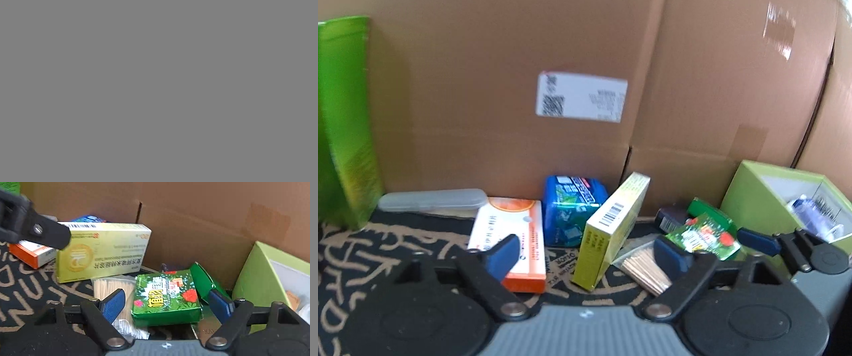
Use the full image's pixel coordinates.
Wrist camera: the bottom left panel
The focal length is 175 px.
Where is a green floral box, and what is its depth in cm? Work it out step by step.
Location: (166, 298)
Edge pixels: (133, 302), (197, 295)
Size in pixels = sqrt((197 - 133)^2 + (302 - 295)^2) = 64 px
True size: about 6.0 cm
Depth = focal length * true size / size in pixels = 175 * 6.0 / 64 = 16.4 cm
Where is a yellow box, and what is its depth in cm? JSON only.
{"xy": [103, 252], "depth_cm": 18.8}
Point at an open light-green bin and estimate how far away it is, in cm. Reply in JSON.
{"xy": [297, 292], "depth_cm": 23.1}
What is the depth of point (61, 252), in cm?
15.6
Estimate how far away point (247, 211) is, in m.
0.209
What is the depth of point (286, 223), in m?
0.205
